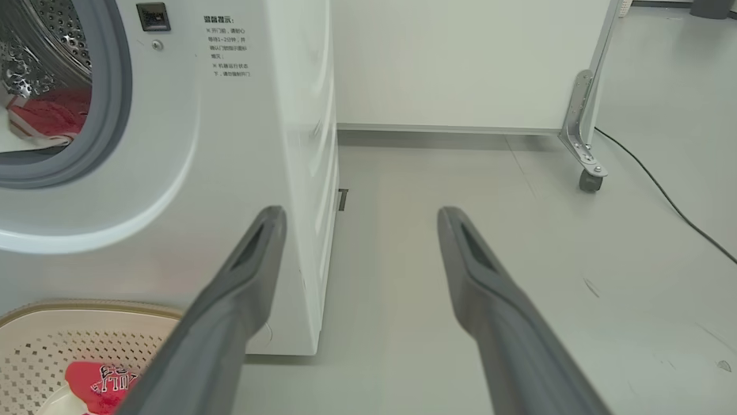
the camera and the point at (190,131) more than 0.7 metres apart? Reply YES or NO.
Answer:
NO
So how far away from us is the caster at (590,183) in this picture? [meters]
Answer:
0.893 metres
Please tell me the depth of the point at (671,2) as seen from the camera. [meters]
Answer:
3.127 metres
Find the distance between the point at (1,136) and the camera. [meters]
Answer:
0.385 metres
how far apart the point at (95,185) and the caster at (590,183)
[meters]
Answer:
0.934 metres
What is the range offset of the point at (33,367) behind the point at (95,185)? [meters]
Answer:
0.081 metres
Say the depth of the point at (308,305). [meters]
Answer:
0.471 metres
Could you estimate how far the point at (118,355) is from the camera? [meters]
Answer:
0.484 metres
